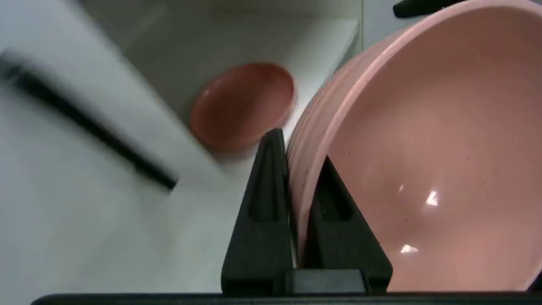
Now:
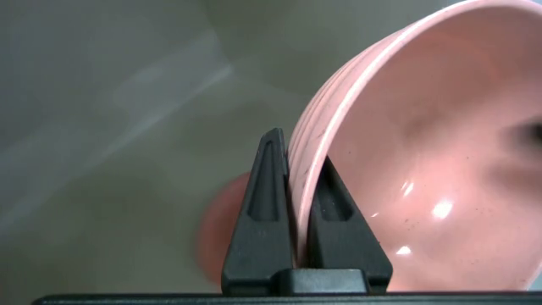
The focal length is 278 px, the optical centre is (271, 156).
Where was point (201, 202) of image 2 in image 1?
[188, 110]
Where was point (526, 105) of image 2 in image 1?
out of view
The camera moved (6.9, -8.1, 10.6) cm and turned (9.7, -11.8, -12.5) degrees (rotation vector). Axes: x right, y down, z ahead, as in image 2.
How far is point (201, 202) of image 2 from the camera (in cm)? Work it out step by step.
In image 1: (188, 110)
Lens distortion: small
With the camera's turn undone = (188, 110) rotated by (-9.7, 11.8, 12.5) degrees = (254, 148)
Disparity in y = 148 - 202 = -54 px
Pixels from centre = 148 - 156 = -8 px
Depth = (focal length * move down - pixels from centre * move ahead) / disparity = (278 * (-8.1) - (-8) * 10.6) / (-54) = (-2251.8 - (-84.8)) / (-54) = -2167 / (-54) = 40.1 cm
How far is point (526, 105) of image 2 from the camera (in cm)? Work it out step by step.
In image 1: out of view, so can't triangulate
Depth by eye ≈ 13.9 cm
